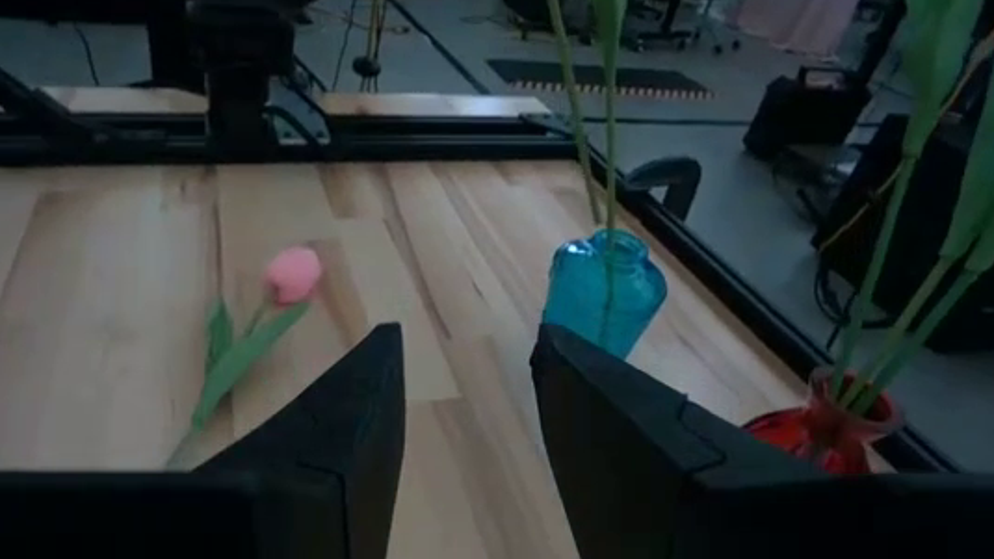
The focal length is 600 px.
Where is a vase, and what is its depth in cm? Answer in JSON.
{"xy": [612, 325], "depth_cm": 35.4}
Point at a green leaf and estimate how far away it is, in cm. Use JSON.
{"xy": [236, 361], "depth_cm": 34.6}
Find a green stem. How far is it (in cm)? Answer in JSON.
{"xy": [909, 160], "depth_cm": 24.8}
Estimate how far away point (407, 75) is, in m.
3.239
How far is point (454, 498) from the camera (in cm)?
30.7
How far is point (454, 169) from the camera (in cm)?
61.0
